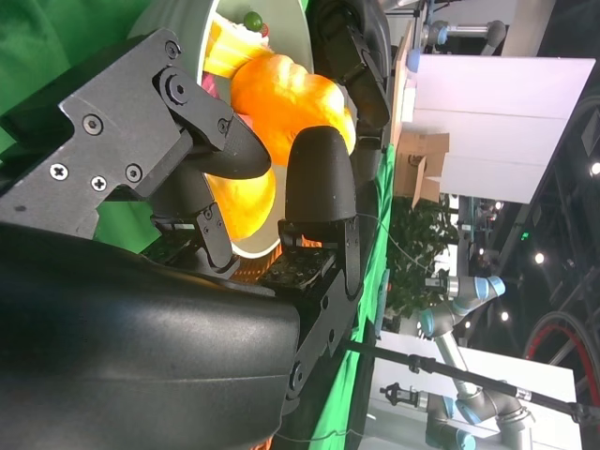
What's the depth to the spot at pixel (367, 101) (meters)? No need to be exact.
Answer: Depth: 0.31 m.
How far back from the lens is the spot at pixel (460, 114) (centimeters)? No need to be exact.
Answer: About 218 cm from the camera.
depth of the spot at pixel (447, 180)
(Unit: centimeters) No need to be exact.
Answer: Looks like 238 cm.
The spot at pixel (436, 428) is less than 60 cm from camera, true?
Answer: No.
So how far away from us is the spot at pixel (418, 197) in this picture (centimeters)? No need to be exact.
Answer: That's 250 cm.
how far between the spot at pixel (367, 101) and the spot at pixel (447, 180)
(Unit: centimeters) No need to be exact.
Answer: They're about 226 cm apart.
